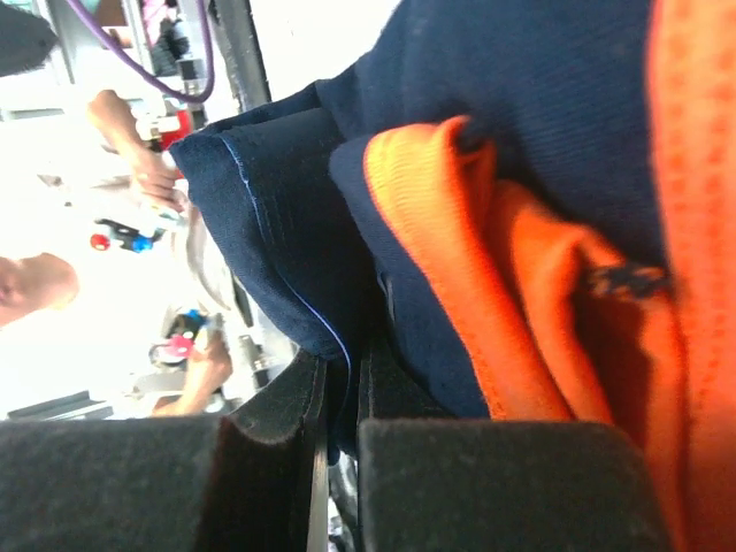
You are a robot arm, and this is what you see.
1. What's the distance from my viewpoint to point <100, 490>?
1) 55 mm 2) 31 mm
2)
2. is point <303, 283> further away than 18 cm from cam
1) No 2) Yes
1)
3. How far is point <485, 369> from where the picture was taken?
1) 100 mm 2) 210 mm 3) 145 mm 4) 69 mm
4)
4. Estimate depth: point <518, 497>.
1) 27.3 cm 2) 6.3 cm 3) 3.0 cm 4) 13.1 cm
3)
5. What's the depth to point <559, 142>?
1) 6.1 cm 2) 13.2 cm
1)
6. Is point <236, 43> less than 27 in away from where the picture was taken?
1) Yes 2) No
1)
